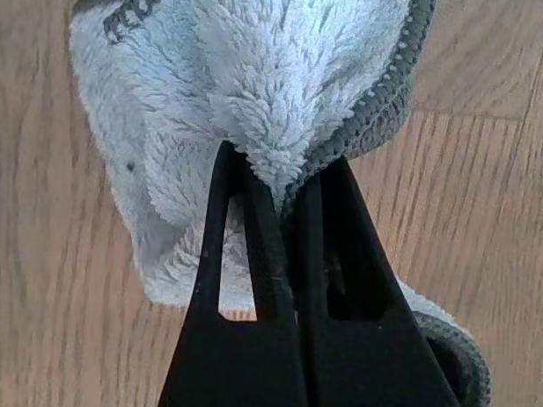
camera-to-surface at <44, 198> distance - 21.8 cm.
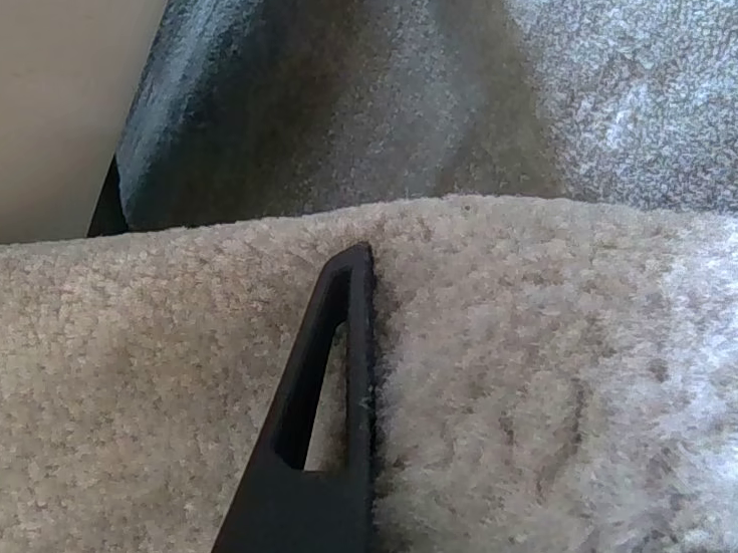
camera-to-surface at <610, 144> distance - 30.3 cm.
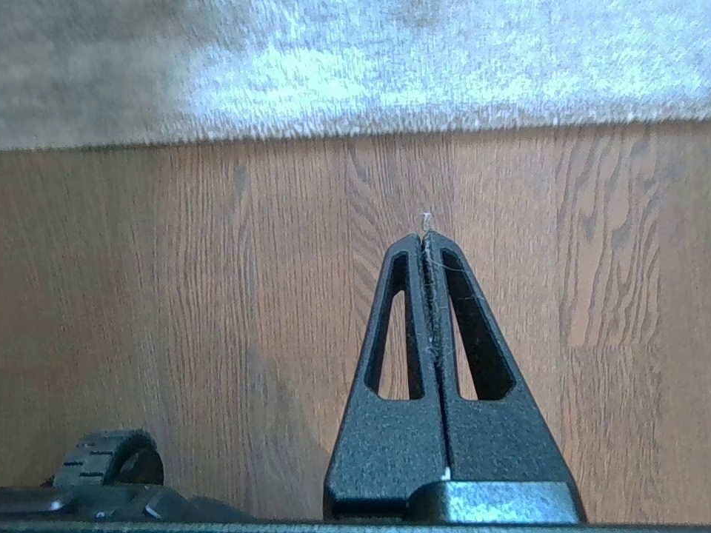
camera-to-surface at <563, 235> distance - 56.2 cm.
